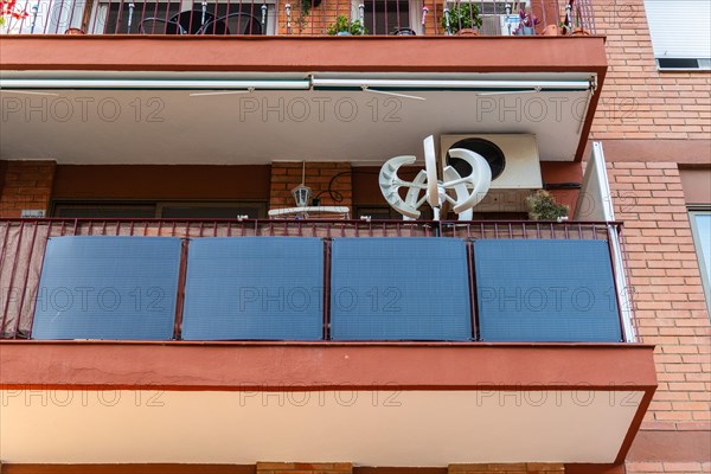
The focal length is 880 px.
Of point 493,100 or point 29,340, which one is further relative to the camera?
point 493,100

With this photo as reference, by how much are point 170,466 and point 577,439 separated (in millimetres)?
3319

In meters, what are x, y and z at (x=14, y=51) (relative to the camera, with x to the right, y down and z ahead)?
(-3.04, -1.66, 7.82)

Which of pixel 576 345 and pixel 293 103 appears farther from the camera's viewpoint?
pixel 293 103

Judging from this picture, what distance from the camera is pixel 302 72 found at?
783 cm

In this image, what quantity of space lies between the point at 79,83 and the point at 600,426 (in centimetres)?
527

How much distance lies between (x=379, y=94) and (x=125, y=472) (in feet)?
12.9

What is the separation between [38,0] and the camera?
8789 mm

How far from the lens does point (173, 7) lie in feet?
32.3

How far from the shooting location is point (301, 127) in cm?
846

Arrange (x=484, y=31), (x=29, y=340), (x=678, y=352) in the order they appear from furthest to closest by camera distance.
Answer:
(x=484, y=31)
(x=678, y=352)
(x=29, y=340)

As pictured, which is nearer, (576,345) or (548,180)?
(576,345)

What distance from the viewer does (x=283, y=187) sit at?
8.80m

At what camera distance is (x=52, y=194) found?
8.92 meters

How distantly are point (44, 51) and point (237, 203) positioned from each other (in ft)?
7.66

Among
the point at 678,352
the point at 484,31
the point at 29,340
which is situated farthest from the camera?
the point at 484,31

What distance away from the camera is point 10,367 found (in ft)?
20.8

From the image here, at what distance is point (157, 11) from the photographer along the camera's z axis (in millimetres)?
9531

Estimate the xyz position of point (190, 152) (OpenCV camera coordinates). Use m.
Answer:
(-1.67, -0.86, 8.86)

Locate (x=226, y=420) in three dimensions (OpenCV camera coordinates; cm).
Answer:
(-99, 141, 672)

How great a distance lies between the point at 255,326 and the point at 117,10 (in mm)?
4966

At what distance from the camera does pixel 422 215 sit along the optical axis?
8.91 meters

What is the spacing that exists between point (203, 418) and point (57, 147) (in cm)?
361
